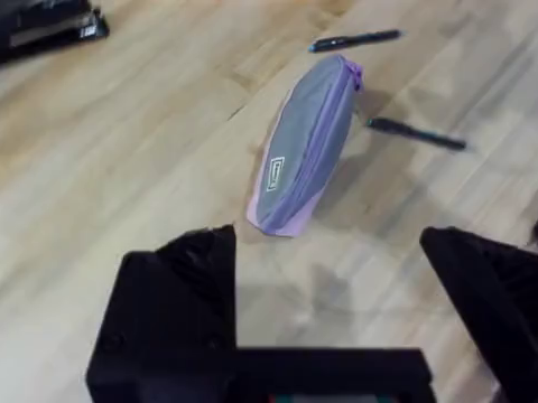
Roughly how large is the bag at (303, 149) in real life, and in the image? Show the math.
True span ≈ 21.8 cm
Opposite edges: (268, 234), (342, 58)
Apparent span = √((342 - 268)² + (234 - 58)²) = 191 px
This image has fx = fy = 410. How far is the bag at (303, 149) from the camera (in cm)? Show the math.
Distance = focal length × true span / apparent span = 410 × 21.8 / 191 = 46.8 cm
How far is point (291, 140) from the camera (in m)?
0.454
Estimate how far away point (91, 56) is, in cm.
54.9
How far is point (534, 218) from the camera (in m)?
0.521
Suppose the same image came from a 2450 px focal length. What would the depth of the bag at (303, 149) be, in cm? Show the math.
Distance = focal length × true span / apparent span = 2450 × 21.8 / 191 = 279.6 cm
